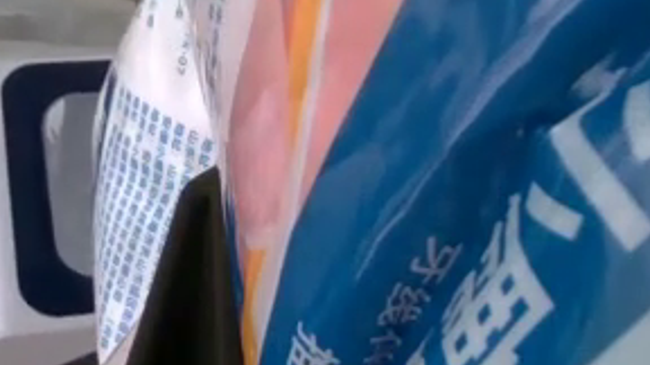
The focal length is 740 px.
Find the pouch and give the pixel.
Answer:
(502, 172)

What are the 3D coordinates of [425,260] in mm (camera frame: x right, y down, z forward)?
(8, 7, 65)

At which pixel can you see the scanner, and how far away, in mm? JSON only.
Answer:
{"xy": [23, 208], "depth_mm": 208}

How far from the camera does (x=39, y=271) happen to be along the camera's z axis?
0.204 meters

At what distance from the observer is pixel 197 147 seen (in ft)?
0.359

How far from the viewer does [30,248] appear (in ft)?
0.671

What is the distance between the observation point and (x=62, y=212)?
21.1 cm

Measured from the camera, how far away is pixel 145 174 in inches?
4.58

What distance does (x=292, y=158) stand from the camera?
0.242 ft

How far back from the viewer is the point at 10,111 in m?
0.217

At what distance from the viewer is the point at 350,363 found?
0.069 meters

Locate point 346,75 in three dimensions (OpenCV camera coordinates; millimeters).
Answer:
(2, -10, 70)
